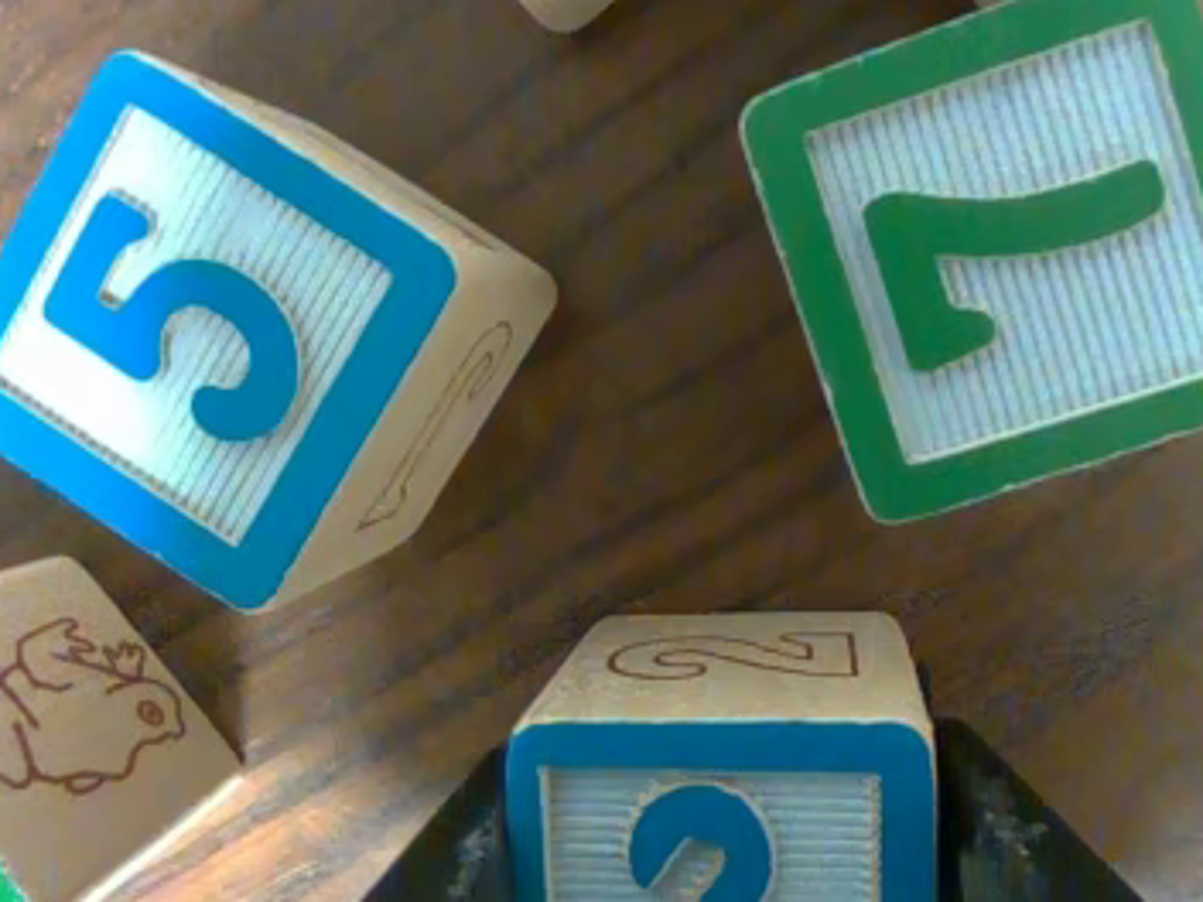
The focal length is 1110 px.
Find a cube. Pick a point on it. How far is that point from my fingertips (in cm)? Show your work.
Where the fingertips would meet: pixel (701, 838), depth ≈ 9.5 cm
Cube: pixel (719, 784), depth ≈ 7.6 cm
Forward = object depth − fingertip depth = 7.6 − 9.5 = -1.9 cm
Right of the fingertips ≈ 0.1 cm
Down from the fingertips ≈ -1.1 cm
Total distance = √(forward² + right² + down²) = √((-1.9)² + 0.1² + (-1.1)²) = 2.2 cm
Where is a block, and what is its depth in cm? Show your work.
Position in the image: (1050, 316)
Opposite edges: (954, 24), (1099, 459)
Span in the image = √((1099 − 954)² + (459 − 24)²) = 459 px
True span ≈ 2.9 cm
Distance from the camera = focal length × true span ÷ span in the image = 1110 × 2.9 ÷ 459 = 7.0 cm
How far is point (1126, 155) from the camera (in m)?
0.071
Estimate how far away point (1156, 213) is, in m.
0.070
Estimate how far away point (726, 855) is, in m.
0.076
